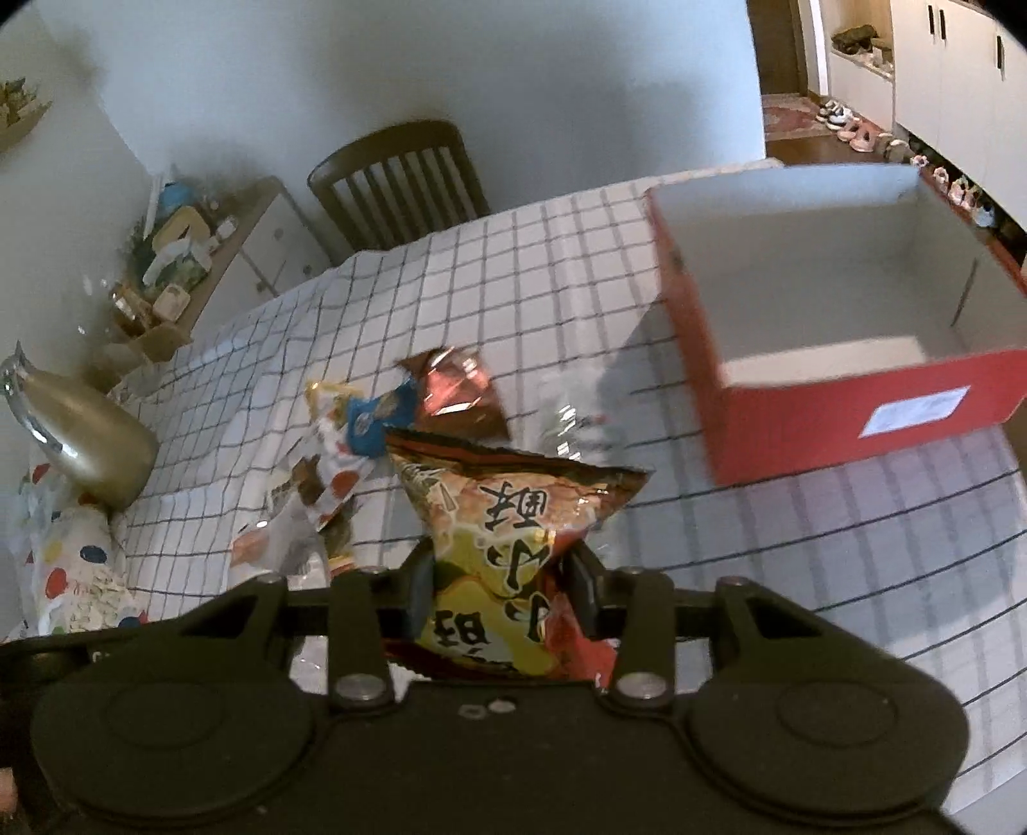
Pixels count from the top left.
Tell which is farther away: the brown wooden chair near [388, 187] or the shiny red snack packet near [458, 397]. The brown wooden chair.
